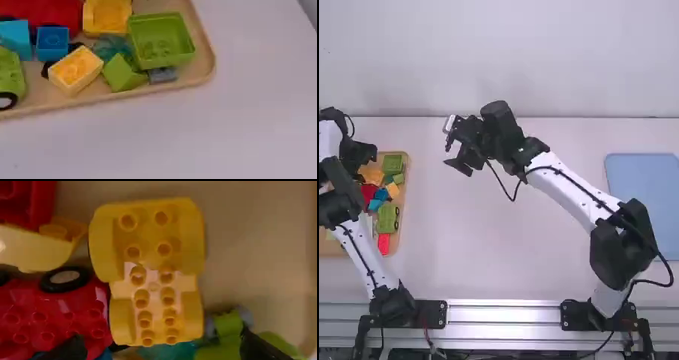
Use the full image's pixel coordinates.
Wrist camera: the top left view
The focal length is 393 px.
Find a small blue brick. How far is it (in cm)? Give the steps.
Location: (53, 44)
Edge pixels: (35, 43), (70, 43)
Span in the image = 70 - 35 = 35 px
Physical span ≈ 3.6 cm
Depth = focal length * physical span / span in the image = 393 * 3.6 / 35 = 40.4 cm
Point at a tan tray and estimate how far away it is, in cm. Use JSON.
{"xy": [205, 60], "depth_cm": 47.5}
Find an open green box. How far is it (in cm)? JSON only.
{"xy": [160, 40], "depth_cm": 44.3}
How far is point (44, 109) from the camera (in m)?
0.392
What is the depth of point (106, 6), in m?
0.462
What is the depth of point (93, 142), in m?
0.390
